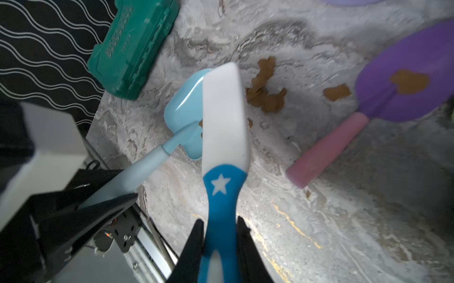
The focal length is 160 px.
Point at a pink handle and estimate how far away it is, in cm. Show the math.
Pixel: (317, 158)
Endpoints: (292, 182), (364, 114)
Apparent size = sqrt((364 - 292)^2 + (182 - 114)^2) = 99 px
Actual size ≈ 10.5 cm
Distance from the camera = focal length * actual size / apparent size = 160 * 10.5 / 99 = 17.0 cm
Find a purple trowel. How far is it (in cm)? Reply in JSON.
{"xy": [379, 99], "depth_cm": 17.7}
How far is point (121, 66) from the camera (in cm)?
33.8
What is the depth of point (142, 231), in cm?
31.1
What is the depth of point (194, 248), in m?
0.069
